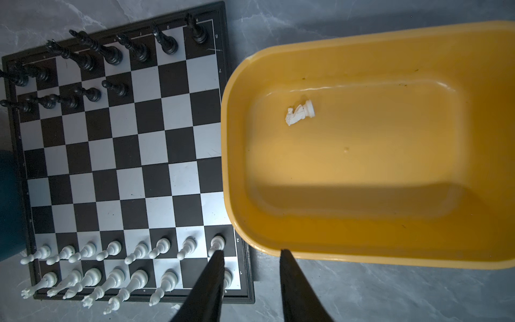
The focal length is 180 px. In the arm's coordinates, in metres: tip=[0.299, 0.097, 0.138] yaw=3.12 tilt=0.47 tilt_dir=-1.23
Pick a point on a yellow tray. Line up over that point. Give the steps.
Yellow tray: pixel (362, 173)
Spot straight below the gripper: (267, 198)
Gap right in the image ≈ 0.103 m
Gap up in the image ≈ 0.029 m
Image right, in the arm's axes = (cos(yaw), sin(yaw)) = (cos(3.12), sin(3.12)) = (-1.000, 0.022)
Image up, in the arm's axes = (-sin(yaw), cos(yaw)) = (-0.022, -1.000)
Move = gap right × image right + gap up × image up = 0.103 × (-1.000, 0.022) + 0.029 × (-0.022, -1.000) = (-0.104, -0.027) m
New position = tip + move = (0.299, 0.097) + (-0.104, -0.027) = (0.195, 0.070) m
Length of the move = √((-0.104)² + (-0.027)²) = 0.107 m
Lined up already (within 0.02 m)? 0.107 ≥ 0.02, so no
